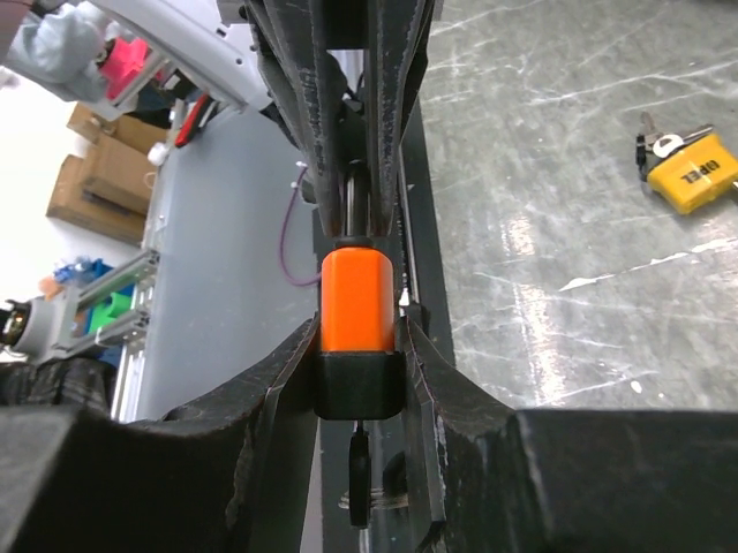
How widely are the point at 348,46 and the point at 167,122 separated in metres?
1.75

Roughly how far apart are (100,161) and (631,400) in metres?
2.41

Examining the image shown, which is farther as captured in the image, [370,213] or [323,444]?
[323,444]

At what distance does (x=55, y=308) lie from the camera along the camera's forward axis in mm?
902

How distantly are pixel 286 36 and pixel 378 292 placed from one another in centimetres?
6.9

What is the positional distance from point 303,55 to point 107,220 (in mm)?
2503

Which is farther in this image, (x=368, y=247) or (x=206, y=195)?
(x=206, y=195)

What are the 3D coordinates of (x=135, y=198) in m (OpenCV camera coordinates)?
(-1.193, -0.372, 2.220)

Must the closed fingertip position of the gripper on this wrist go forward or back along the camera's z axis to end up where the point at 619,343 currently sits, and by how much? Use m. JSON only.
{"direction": "forward", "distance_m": 0.177}

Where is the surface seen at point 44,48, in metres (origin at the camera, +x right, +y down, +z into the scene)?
(-0.869, -0.588, 1.172)

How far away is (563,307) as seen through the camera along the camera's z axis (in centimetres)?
35.9

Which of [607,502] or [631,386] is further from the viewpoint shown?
[631,386]

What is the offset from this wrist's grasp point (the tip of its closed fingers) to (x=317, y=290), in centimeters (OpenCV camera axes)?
(-6.4, 0.1, 38.0)

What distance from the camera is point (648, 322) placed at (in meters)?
0.32

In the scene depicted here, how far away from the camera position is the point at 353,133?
0.13 m

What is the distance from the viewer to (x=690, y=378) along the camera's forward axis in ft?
0.96

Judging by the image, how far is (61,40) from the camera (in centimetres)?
116.9

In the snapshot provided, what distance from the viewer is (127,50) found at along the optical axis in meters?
1.27

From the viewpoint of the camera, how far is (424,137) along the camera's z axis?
0.52 meters

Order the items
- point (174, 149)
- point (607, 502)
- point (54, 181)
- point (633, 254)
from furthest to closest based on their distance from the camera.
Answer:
point (54, 181)
point (174, 149)
point (633, 254)
point (607, 502)

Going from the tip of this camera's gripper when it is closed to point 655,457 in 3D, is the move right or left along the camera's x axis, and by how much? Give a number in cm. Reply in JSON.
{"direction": "right", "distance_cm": 2.5}

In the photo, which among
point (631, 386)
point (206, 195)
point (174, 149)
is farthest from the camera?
point (174, 149)

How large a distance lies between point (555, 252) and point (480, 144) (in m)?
0.15

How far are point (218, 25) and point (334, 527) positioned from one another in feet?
1.54

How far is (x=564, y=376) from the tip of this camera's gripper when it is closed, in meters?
0.25

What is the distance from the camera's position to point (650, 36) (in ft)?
1.28

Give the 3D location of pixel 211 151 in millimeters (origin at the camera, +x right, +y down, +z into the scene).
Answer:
(-305, -226, 831)
